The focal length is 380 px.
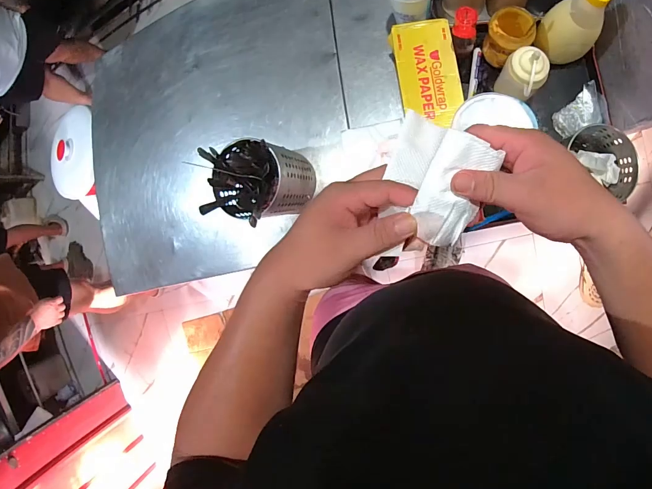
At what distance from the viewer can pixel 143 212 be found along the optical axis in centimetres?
75.9

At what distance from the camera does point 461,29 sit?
0.45 m

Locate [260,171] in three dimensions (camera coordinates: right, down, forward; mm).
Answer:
(-104, -110, 568)

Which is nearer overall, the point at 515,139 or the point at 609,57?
the point at 515,139

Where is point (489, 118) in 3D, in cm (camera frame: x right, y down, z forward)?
(21.9, -18.3, 47.6)

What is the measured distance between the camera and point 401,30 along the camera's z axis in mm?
513

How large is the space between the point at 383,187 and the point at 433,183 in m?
0.06

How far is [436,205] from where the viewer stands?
303 millimetres

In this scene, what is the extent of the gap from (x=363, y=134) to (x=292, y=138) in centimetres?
17.8

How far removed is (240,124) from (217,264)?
273 millimetres

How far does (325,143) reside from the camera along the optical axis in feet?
2.20

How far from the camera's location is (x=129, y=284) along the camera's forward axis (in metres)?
0.80

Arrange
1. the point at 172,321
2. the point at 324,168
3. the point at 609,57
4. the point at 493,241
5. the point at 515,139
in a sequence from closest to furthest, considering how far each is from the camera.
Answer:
the point at 515,139 < the point at 609,57 < the point at 324,168 < the point at 493,241 < the point at 172,321

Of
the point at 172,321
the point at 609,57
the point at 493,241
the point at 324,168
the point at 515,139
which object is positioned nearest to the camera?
the point at 515,139

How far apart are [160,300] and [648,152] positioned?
213.9 cm

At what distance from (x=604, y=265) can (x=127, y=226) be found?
2.856ft

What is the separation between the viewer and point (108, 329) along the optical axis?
155.9 cm

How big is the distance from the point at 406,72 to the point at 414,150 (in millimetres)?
254

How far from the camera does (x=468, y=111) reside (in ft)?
1.59

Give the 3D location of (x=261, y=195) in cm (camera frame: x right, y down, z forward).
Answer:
(-10.2, -7.5, 57.9)

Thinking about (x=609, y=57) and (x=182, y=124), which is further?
(x=182, y=124)

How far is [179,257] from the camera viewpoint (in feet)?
2.50

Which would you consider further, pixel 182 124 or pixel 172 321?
pixel 172 321
